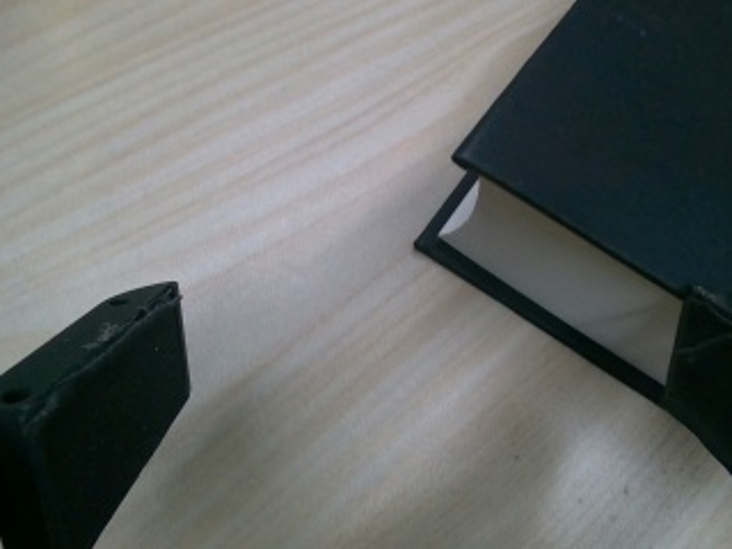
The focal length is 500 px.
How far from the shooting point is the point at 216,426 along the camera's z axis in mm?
109

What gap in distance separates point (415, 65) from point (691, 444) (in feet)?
0.44

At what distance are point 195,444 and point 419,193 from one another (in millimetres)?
85

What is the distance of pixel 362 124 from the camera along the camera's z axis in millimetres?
148

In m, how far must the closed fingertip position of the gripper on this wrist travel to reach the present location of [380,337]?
0.01

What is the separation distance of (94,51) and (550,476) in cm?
17.1

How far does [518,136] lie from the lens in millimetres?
91

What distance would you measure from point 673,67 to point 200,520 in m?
0.13

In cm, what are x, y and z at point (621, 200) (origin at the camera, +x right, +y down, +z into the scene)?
(4.6, -1.4, 8.9)

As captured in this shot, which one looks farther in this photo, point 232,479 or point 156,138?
point 156,138

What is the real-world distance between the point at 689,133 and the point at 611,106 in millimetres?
16

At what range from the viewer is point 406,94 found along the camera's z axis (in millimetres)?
154

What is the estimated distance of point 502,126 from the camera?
92 mm

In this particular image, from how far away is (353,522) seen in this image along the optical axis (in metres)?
0.10

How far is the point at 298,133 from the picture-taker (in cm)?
14.4

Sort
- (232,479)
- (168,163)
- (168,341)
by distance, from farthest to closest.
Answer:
(168,163), (232,479), (168,341)

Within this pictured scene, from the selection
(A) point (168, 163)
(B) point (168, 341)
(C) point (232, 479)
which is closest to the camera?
(B) point (168, 341)

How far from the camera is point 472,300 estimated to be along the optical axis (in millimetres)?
127

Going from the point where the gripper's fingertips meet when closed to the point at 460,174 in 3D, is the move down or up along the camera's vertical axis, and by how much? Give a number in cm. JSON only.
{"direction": "up", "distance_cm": 3.6}

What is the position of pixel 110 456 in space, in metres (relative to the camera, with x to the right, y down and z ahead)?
(-0.034, 0.024, 0.067)

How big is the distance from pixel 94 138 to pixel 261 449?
9.5 cm

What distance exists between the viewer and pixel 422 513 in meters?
0.11

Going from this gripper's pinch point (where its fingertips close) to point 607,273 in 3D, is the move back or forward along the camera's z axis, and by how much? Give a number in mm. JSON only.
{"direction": "back", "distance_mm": 21}

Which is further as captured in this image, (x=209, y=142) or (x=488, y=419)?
(x=209, y=142)

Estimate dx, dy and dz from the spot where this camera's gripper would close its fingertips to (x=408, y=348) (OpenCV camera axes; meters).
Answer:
(-0.003, 0.011, 0.007)

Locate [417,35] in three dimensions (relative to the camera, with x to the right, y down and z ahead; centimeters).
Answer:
(1.7, -8.0, 16.5)

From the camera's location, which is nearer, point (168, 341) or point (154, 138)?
point (168, 341)
